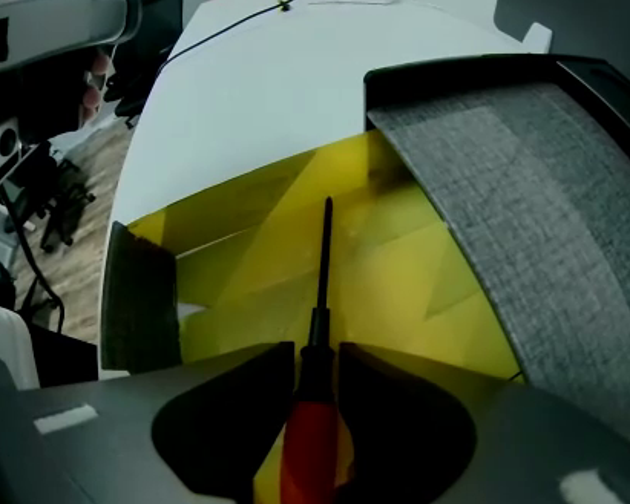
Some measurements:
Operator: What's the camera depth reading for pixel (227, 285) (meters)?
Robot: I'd estimate 0.139 meters.
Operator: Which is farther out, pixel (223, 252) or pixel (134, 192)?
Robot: I'd go with pixel (134, 192).
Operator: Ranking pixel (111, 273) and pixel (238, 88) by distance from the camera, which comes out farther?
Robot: My answer is pixel (238, 88).
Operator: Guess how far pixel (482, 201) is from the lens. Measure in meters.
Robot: Estimated at 0.071 meters.
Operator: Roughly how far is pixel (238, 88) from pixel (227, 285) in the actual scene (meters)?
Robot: Roughly 0.248 meters.
